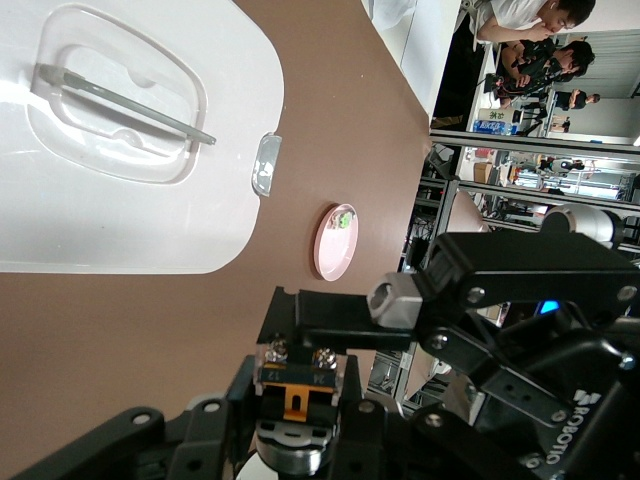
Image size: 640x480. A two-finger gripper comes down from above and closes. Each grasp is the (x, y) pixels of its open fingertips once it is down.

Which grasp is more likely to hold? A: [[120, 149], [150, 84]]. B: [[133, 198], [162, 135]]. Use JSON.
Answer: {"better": "A", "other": "finger_hits_object"}

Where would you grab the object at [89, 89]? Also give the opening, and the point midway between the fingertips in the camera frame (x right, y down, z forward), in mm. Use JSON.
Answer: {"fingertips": [[132, 136], [143, 96]], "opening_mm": 28, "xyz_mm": [-125, -87, 261]}

